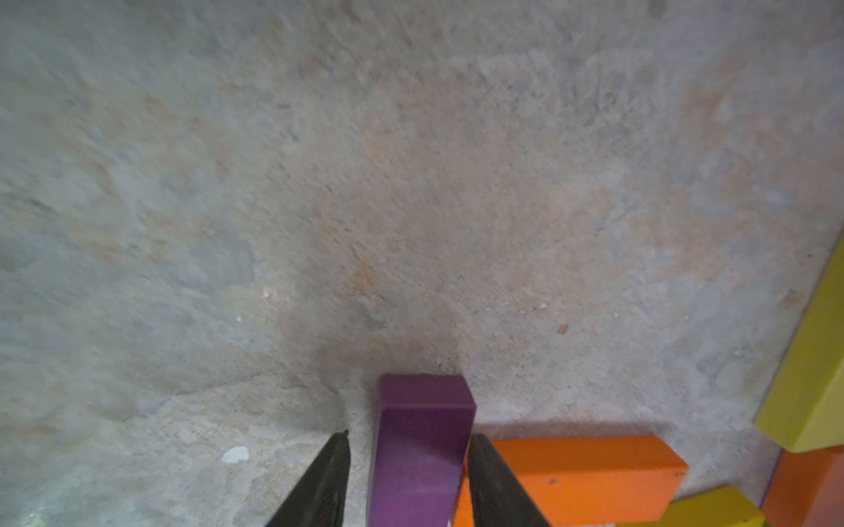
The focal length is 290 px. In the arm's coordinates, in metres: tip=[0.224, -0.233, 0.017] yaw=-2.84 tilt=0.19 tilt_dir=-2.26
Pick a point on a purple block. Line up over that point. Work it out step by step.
Purple block: at (419, 456)
Where the gripper would land: (410, 444)
Gap right in the image ≈ 0.002 m
Gap up in the image ≈ 0.006 m, ignoring height (the point only appears below the landing spot because of the viewpoint)
Image right, in the arm's axes = (cos(yaw), sin(yaw)) = (cos(-2.84), sin(-2.84)) = (-0.955, -0.297)
Image up, in the arm's axes = (-sin(yaw), cos(yaw)) = (0.297, -0.955)
Move = gap right · image right + gap up · image up = 0.002 · (-0.955, -0.297) + 0.006 · (0.297, -0.955) = (0.000, -0.006) m
New position = tip + move = (0.224, -0.233) + (0.000, -0.006) = (0.224, -0.239) m
Length of the move = √(0.000² + (-0.006)²) = 0.006 m
Lined up to begin with (within 0.02 m)? 0.006 < 0.02, so yes
